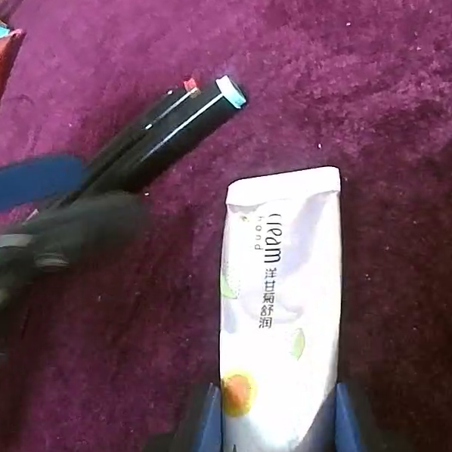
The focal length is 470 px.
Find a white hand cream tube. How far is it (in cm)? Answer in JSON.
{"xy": [280, 279], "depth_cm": 12.1}
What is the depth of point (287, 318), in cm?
11.7
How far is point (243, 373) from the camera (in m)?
0.116
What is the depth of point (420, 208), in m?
0.132
